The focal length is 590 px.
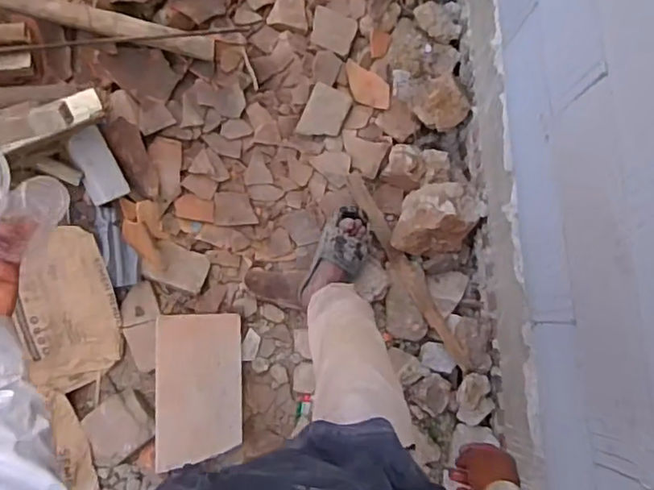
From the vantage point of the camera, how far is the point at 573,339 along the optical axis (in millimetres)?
1031

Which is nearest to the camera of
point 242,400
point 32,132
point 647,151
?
point 647,151

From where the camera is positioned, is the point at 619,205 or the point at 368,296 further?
the point at 368,296

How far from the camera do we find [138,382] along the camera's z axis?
1.502m

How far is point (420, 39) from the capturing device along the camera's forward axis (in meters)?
1.624

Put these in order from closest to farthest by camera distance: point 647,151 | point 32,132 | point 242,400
1. point 647,151
2. point 32,132
3. point 242,400

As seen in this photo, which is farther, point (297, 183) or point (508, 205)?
point (297, 183)

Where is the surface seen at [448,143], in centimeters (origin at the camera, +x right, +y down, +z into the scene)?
(34.4, -28.7, 166.4)

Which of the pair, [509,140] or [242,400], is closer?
[509,140]

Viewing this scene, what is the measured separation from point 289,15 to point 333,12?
119 millimetres

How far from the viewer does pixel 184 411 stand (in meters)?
1.404

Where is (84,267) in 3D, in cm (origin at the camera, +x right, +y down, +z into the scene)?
(-59.1, 5.6, 143.1)

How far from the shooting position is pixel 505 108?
1319 millimetres

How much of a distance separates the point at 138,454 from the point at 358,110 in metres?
1.045

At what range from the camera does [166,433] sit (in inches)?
54.62

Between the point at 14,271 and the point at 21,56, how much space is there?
3.135 feet

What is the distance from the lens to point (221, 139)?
61.30 inches

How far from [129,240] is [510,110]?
970mm

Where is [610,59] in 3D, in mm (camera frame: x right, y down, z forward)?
(430, -282, 889)

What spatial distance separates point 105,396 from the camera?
1497 millimetres

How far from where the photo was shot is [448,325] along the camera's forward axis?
148.0cm

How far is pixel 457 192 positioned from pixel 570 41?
0.516 meters

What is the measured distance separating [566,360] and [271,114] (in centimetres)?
94.9
